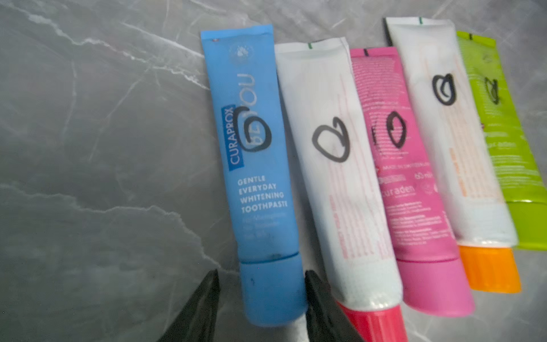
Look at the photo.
depth of the spot at pixel (165, 271)
Reply in plain English. -> Depth: 3.7 inches.
How far off is the spot at pixel (368, 291) from whoever took this picture? Reply in plain English. -> The camera is 3.2 inches from the spot at pixel (368, 291).
Give me the range from the camera to the spot at pixel (452, 270). Reply in plain English. -> It's about 3.5 inches away.
Would you say the spot at pixel (151, 193) sits under 7.1 inches away from the camera? Yes or no? -> Yes.
Depth reading at the spot at pixel (81, 163)? Reply in plain English. -> 3.9 inches, roughly.
How far is the spot at pixel (142, 190) from where the picture was taken? Reply in plain English. -> Roughly 3.9 inches from the viewpoint.
From where this photo was taken, how far away is the spot at pixel (254, 248)? Reply in plain English. -> Approximately 3.2 inches.
